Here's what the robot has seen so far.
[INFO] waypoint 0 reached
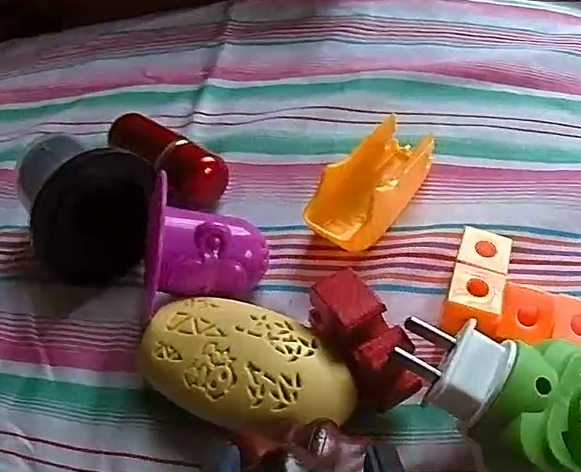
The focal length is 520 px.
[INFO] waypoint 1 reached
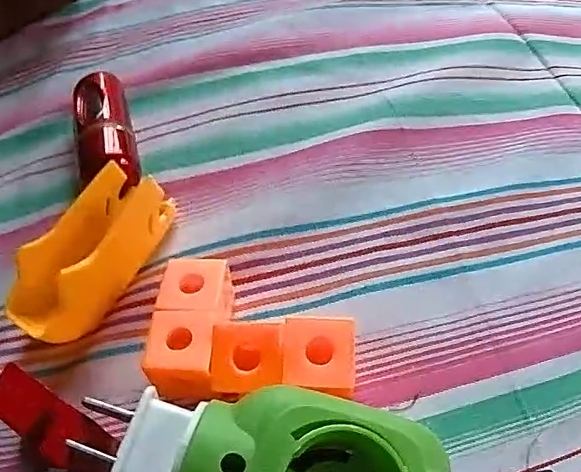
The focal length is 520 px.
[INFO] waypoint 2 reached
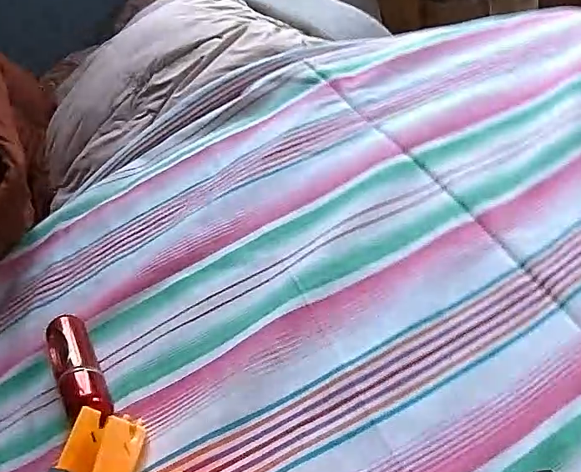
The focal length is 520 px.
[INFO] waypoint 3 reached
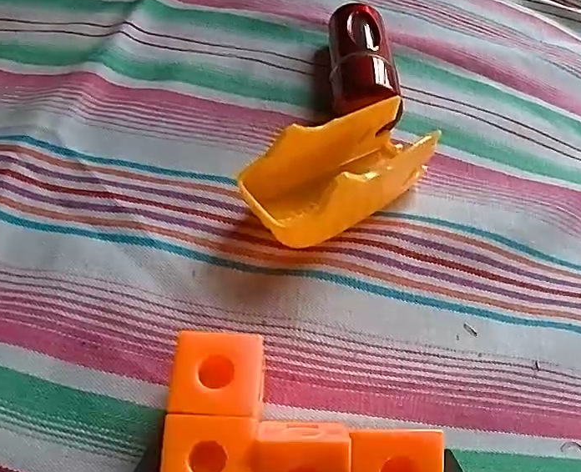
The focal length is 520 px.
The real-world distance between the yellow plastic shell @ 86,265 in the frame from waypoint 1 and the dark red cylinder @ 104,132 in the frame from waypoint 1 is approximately 0.067 metres.
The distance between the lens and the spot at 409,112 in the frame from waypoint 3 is 0.207 metres.
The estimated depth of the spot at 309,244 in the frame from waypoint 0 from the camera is 0.210 metres.
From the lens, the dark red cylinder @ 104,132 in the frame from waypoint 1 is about 0.194 metres away.
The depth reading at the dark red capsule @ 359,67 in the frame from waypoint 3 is 0.186 metres.
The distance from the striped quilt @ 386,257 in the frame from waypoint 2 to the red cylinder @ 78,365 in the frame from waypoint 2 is 0.166 metres.
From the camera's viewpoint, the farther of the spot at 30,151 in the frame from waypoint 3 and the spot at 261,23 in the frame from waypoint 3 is the spot at 261,23 in the frame from waypoint 3.
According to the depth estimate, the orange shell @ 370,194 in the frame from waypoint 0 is 0.206 metres from the camera.
